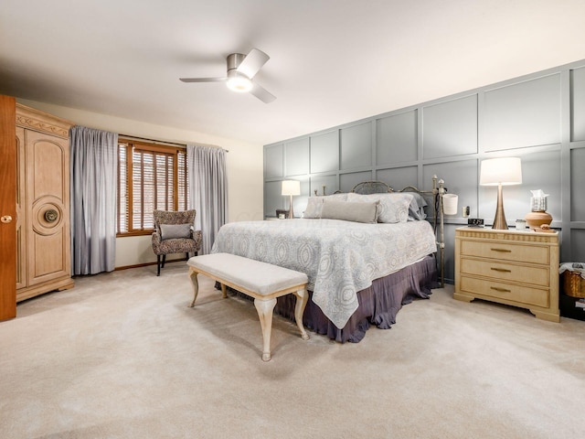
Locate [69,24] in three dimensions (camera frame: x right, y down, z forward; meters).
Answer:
(-1.82, -1.60, 2.21)

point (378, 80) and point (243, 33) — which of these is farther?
point (378, 80)

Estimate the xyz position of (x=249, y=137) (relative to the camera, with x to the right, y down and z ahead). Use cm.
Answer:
(-94, -181, 597)

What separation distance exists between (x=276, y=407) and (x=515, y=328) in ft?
7.34

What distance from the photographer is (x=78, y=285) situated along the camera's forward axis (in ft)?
12.2

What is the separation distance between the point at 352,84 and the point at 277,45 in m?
1.21

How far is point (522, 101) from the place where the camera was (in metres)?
3.16

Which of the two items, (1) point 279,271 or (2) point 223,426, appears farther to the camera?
(1) point 279,271

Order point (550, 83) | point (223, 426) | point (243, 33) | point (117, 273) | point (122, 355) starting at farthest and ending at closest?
point (117, 273) > point (550, 83) > point (243, 33) > point (122, 355) > point (223, 426)

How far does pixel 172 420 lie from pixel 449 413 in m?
1.41

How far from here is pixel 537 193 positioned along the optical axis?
2.85 m

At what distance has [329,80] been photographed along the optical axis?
3.23 meters

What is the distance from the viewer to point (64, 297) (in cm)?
322

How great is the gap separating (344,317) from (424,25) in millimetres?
2445

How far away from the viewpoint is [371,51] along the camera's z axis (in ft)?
8.61

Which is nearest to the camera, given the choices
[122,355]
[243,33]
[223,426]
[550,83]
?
[223,426]

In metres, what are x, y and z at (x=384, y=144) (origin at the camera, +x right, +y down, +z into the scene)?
(1.50, -1.23, 4.39)

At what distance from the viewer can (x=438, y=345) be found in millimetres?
2080

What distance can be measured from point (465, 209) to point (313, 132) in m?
3.18

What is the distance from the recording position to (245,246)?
9.73 ft

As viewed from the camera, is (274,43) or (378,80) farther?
(378,80)

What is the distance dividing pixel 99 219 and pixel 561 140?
247 inches

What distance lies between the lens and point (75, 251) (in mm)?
4137
